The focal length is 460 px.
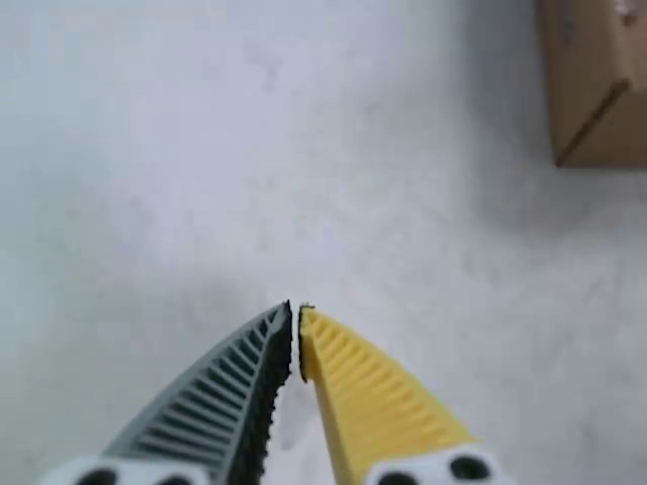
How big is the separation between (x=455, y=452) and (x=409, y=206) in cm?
11.6

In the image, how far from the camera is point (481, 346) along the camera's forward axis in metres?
0.166

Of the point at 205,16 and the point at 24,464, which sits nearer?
the point at 24,464

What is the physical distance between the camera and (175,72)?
0.697 ft

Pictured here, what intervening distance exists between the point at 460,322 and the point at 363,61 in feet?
0.394

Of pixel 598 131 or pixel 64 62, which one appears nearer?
pixel 598 131

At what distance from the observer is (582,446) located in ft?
0.508

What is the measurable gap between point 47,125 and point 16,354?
10.3 cm

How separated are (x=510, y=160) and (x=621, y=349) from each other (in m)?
0.080

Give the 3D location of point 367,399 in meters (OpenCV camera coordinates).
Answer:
(0.009, 0.033, 0.097)

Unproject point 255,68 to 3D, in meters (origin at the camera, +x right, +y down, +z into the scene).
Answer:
(-0.032, -0.080, 0.208)

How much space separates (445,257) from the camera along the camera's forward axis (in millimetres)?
176

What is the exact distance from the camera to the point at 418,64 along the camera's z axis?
0.654ft

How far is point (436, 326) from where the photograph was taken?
169mm

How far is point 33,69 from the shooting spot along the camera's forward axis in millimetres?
223

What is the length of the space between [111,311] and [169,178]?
60 mm

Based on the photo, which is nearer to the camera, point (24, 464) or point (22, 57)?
point (24, 464)

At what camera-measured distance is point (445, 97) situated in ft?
0.635

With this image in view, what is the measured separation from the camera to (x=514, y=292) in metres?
0.170

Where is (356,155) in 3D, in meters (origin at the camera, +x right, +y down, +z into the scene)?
(0.013, -0.037, 0.191)

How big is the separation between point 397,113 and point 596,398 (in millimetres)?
131
